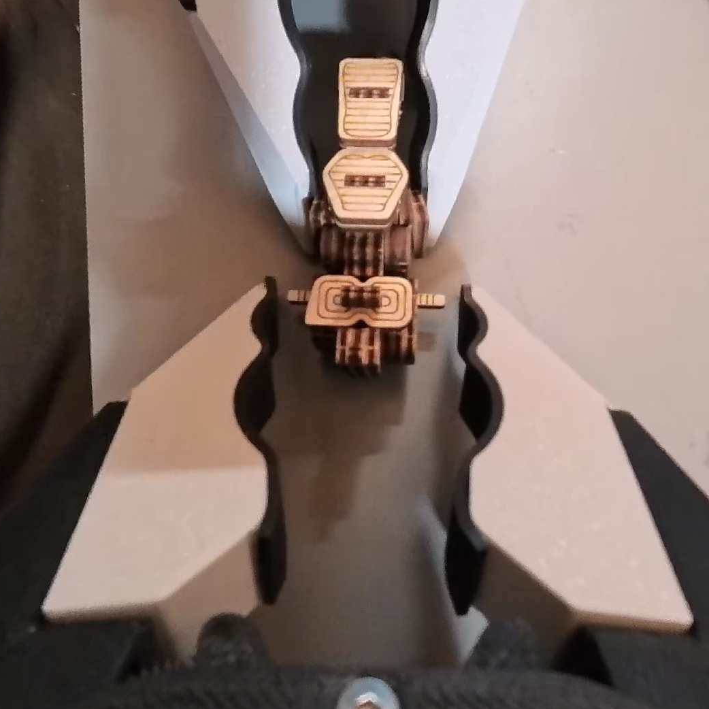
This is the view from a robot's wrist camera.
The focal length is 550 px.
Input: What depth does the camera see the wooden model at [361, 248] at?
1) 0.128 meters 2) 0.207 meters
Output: 1
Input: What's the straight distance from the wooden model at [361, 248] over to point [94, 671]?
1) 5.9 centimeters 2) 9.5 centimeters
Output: 2
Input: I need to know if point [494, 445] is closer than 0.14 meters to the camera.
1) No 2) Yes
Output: 2
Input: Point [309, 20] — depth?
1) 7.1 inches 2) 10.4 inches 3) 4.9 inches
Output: 1
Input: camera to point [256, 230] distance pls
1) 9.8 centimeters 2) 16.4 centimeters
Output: 2
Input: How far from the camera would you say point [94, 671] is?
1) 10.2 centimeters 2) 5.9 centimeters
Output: 2
